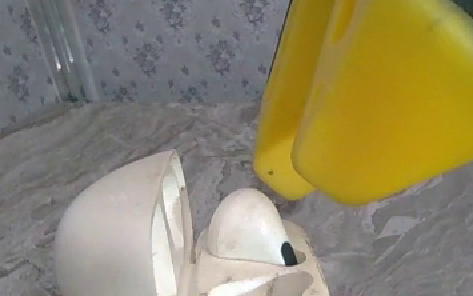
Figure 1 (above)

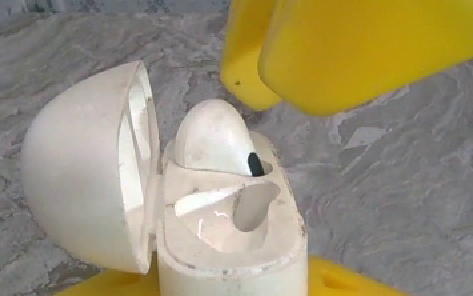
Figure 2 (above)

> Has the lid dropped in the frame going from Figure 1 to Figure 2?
No.
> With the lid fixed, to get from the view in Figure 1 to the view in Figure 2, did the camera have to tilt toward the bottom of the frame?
Yes.
